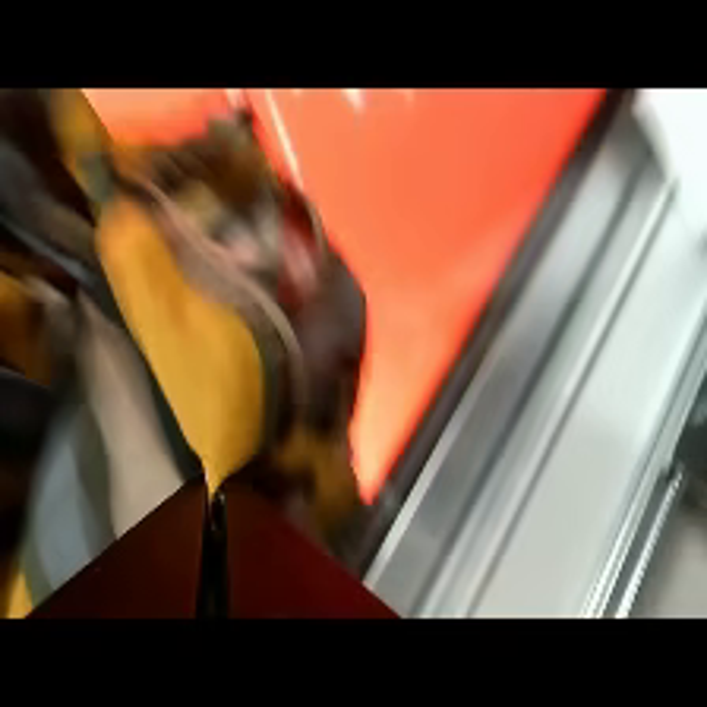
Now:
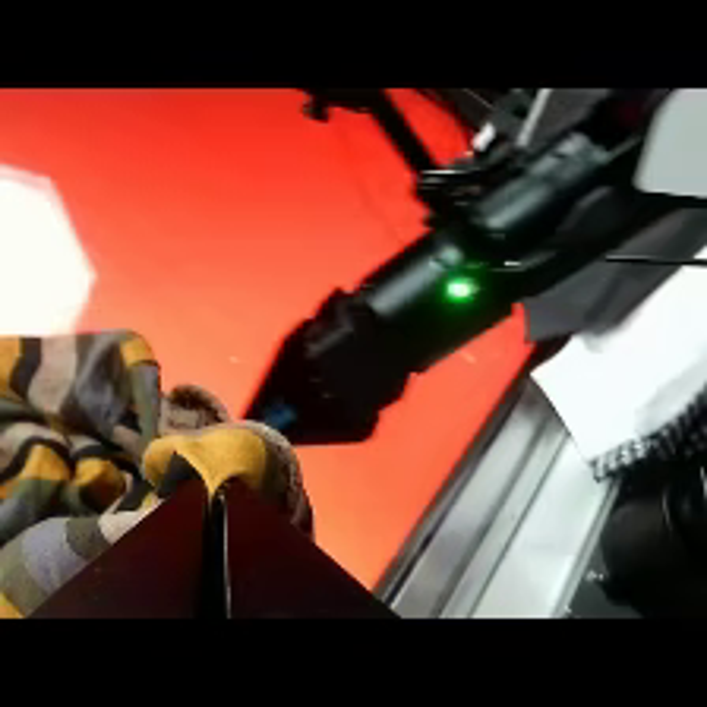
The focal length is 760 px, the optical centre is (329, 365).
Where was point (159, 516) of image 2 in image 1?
on the gripper
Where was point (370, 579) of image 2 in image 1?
[376, 448]
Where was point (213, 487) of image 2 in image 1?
on the gripper
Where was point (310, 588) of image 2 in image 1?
on the gripper
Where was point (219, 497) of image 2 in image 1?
on the gripper
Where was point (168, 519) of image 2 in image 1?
on the gripper
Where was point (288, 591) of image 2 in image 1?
on the gripper
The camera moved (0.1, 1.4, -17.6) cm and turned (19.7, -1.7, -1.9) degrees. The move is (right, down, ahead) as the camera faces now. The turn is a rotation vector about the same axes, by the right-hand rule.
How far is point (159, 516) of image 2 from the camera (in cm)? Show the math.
In image 1: it moves with the camera, so can't triangulate
Estimated depth: about 13.4 cm
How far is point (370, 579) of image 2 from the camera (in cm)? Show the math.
In image 1: (376, 448)
Lens distortion: small
Without the rotation = (376, 448) rotated by (-19.7, 1.7, 1.9) degrees = (397, 737)
Disparity in y = 737 - 579 = 158 px
Pixels from centre = 737 - 365 = 372 px
Depth = (focal length * move down - pixels from centre * move ahead) / disparity = (760 * 1.4 - 372 * (-17.6)) / 158 = (1064 - (-6547.2)) / 158 = 7611.2 / 158 = 48.2 cm
